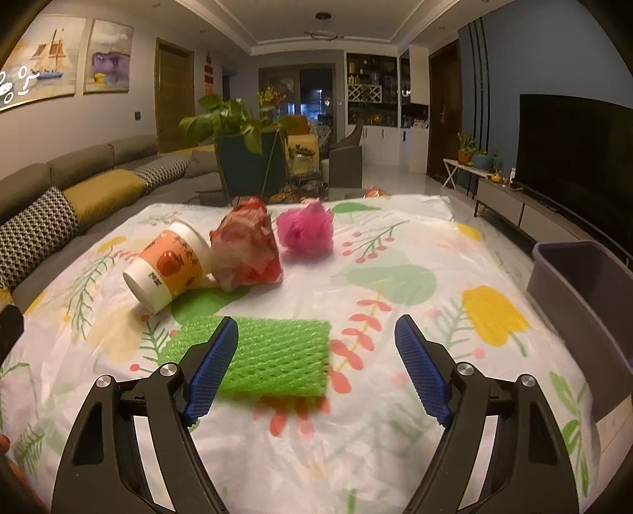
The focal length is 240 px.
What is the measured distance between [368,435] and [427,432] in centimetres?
3.3

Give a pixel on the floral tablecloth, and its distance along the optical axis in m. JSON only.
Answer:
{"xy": [396, 277], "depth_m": 0.212}

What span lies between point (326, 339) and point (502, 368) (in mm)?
125

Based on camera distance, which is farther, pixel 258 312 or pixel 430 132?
pixel 430 132

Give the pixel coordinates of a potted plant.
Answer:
[241, 150]

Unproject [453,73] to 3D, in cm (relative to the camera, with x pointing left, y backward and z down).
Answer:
(-192.5, -228.6, -262.6)

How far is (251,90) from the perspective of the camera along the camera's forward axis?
12.667ft

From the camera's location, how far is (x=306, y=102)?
13.181ft

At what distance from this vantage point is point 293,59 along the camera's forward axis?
11.485ft

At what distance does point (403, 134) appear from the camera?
13.008ft

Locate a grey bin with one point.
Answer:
(590,301)

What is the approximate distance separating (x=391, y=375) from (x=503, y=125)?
2.746 m

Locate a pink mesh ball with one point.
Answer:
(306, 229)

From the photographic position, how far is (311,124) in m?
2.951

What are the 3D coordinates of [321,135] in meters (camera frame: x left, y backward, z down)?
(-0.059, -3.039, -1.698)

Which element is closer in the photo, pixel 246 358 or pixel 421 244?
pixel 246 358

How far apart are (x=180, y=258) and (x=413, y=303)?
20.3 cm

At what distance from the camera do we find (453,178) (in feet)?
9.008

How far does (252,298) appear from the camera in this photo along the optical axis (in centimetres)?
21.8

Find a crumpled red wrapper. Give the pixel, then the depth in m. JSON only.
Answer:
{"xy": [247, 247], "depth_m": 0.211}

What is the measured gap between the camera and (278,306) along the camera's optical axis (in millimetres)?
206

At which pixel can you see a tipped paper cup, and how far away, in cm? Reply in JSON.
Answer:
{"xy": [168, 267], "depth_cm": 18.7}
